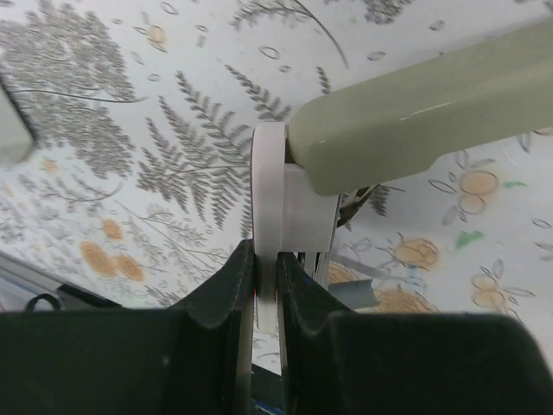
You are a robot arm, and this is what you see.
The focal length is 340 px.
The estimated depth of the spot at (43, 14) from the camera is 18.3 centimetres.
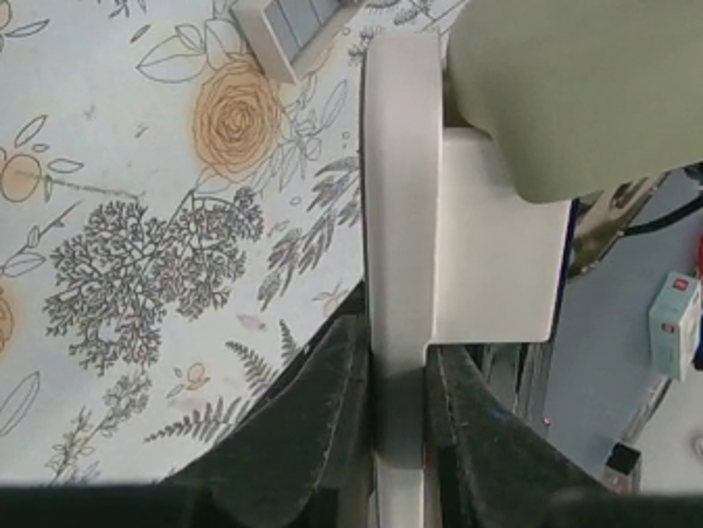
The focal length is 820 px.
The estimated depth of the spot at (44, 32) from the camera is 21.0 centimetres.
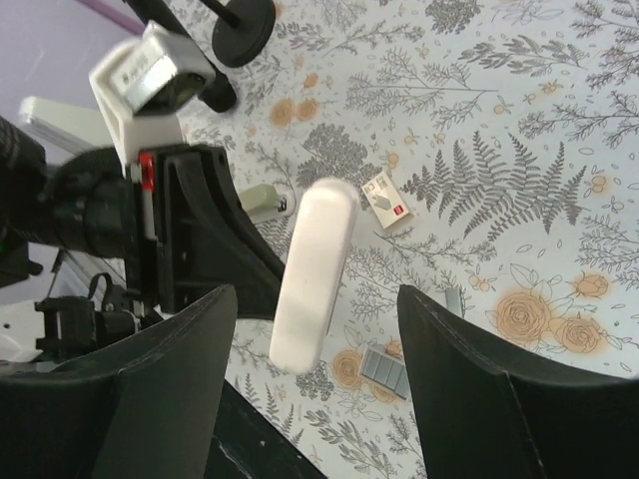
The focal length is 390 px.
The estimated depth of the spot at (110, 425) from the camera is 6.1 centimetres.
